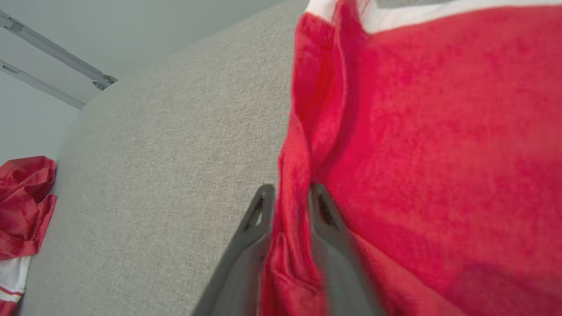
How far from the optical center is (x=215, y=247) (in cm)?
16.5

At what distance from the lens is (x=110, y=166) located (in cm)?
29.7

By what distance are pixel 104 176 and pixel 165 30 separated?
547 millimetres

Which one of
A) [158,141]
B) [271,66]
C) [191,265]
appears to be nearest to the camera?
[191,265]

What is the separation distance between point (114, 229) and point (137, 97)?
17.7 cm

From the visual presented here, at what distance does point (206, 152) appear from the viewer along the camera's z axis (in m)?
0.209

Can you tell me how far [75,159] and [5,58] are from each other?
646 millimetres

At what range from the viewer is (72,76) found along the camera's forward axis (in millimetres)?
868

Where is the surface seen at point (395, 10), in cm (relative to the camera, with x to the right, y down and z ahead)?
(7.0, -9.0, 16.9)

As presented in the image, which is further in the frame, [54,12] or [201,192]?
[54,12]

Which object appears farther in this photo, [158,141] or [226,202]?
[158,141]

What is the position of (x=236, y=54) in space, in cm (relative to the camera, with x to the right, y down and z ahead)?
(-4.0, -9.5, 25.8)

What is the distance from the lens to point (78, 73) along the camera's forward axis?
34.78 inches

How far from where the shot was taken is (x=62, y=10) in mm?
692

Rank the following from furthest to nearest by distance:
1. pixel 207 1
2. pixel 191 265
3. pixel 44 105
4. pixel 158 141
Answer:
pixel 44 105, pixel 207 1, pixel 158 141, pixel 191 265

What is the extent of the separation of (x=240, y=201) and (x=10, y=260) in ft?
1.212

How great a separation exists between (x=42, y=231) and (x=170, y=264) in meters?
0.278

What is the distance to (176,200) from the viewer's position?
204mm

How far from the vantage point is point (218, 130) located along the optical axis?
0.213 metres

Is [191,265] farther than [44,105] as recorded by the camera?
No

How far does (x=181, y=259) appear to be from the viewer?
0.177m

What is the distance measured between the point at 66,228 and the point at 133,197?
13.2 centimetres

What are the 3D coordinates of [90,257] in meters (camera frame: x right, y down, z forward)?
(-0.173, 0.091, 0.244)
